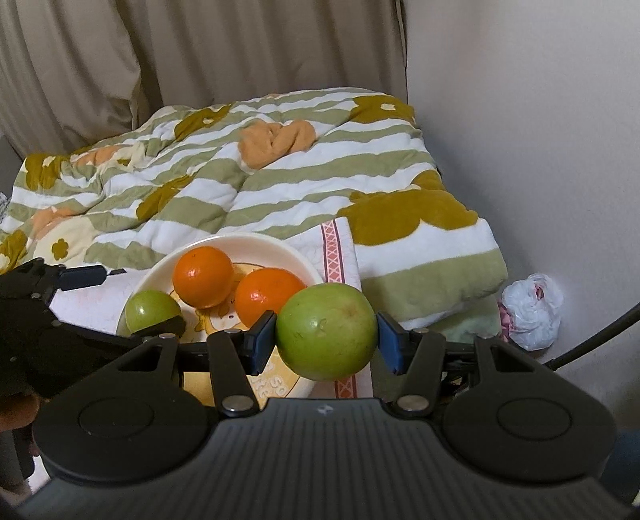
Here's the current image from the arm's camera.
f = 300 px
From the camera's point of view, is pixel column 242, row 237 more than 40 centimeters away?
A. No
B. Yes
A
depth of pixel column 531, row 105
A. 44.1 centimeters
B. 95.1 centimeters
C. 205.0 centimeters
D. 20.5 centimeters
A
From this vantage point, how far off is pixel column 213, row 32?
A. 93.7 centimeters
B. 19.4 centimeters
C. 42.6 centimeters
A
